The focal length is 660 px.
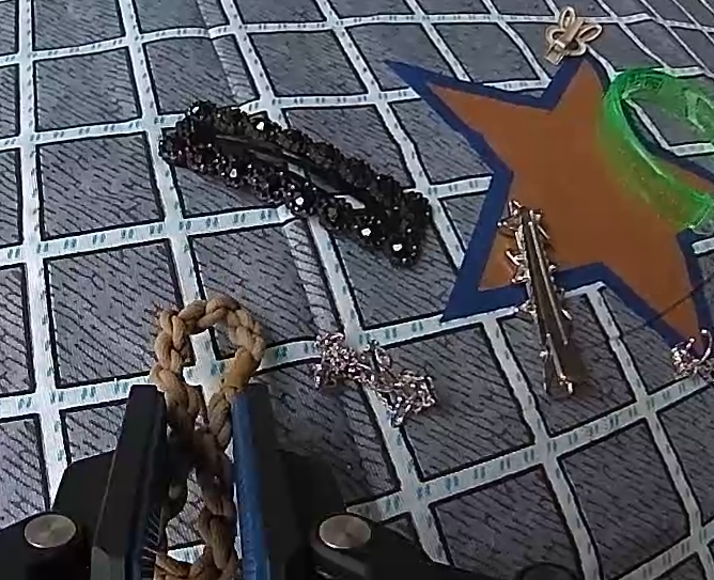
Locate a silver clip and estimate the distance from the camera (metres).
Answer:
(540, 295), 0.182 metres

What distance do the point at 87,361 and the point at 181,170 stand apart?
66mm

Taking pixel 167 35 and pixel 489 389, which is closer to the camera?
pixel 489 389

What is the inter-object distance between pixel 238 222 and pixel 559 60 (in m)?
0.165

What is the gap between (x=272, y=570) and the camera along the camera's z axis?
0.252 feet

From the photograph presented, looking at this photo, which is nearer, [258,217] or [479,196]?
[258,217]

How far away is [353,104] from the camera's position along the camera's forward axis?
0.218 m

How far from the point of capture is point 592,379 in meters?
0.180

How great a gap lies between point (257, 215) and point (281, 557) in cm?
12.0

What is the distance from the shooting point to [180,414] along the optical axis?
0.127 meters

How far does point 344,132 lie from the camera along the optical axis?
0.208m

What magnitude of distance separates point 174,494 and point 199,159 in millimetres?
100

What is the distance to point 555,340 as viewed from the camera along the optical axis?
0.174 metres

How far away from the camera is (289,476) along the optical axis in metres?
0.096

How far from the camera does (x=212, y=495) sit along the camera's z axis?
122 millimetres

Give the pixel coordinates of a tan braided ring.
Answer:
(207,332)

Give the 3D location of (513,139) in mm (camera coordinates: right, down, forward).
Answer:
(57, -51, 225)

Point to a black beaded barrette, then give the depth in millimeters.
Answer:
(300, 183), 183 millimeters

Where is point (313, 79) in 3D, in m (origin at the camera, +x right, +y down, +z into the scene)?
(-0.013, -0.072, 0.220)

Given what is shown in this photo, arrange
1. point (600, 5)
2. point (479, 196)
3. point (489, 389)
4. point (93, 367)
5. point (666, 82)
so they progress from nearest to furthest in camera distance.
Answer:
point (93, 367), point (489, 389), point (479, 196), point (666, 82), point (600, 5)
